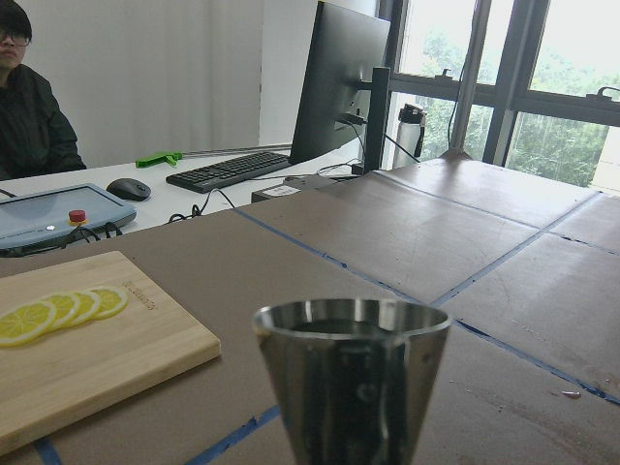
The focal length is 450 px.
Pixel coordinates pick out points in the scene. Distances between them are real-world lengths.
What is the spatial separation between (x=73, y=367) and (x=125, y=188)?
765 millimetres

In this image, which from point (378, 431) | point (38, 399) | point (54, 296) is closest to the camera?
point (378, 431)

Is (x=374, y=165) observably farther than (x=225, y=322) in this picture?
Yes

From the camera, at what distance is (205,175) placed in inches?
48.60

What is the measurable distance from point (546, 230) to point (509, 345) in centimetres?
41.4

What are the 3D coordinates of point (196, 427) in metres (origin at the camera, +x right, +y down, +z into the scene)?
(-0.089, 0.151, 0.352)

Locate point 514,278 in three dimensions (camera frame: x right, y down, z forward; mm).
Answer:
(285, 61, 628)

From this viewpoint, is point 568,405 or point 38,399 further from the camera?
point 568,405

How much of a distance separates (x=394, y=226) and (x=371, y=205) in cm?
10.3

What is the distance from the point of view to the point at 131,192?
3.500 ft

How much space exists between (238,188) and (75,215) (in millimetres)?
451

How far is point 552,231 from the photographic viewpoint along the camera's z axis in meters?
0.812

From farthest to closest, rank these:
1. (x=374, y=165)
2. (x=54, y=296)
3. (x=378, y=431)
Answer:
(x=374, y=165) → (x=54, y=296) → (x=378, y=431)

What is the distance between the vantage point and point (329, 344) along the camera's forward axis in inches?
3.58

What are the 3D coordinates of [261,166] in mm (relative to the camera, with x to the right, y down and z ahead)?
(-150, -208, 1362)

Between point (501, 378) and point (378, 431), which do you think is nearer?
point (378, 431)

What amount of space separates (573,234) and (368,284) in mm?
459

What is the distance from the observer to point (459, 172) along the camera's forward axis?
1.138m

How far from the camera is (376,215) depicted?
81.6 cm

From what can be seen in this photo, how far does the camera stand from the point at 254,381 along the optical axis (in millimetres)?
404

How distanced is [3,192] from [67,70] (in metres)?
1.549

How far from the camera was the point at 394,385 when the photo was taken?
95 mm

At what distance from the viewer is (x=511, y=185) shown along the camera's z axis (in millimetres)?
1073
